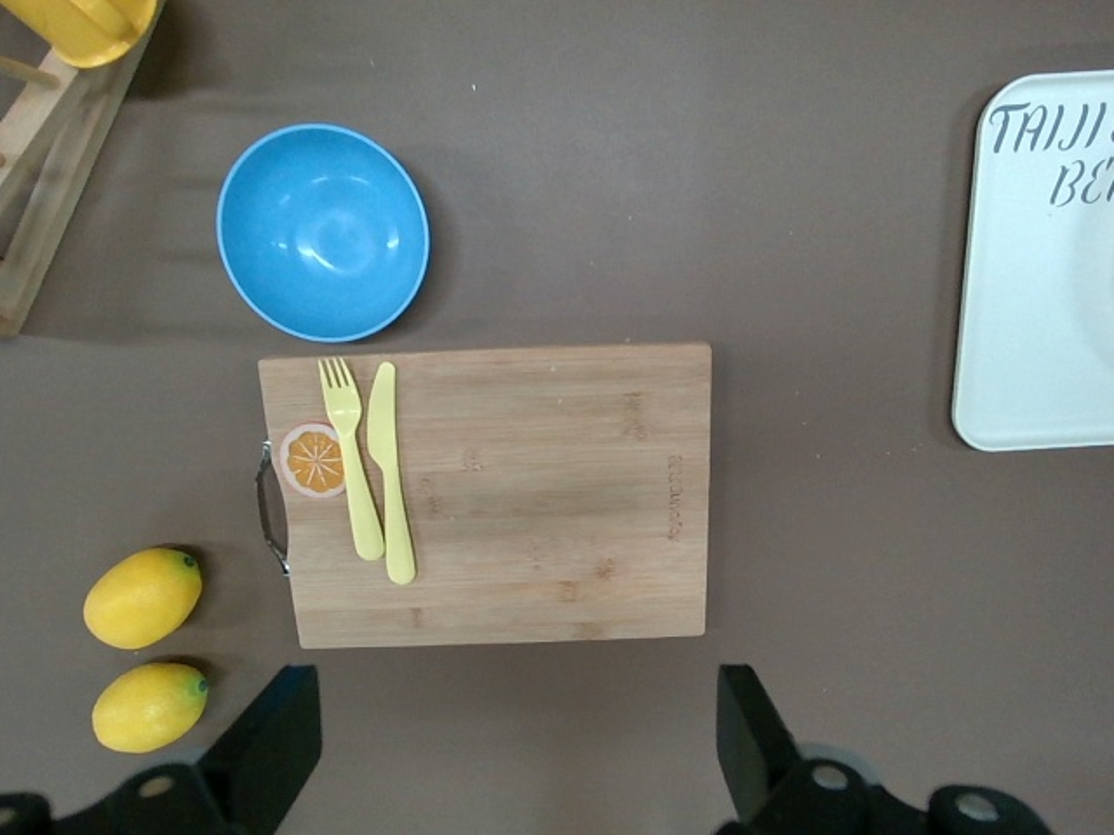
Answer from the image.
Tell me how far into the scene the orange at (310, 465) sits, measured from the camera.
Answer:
50.1 cm
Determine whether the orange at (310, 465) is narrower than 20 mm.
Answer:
nope
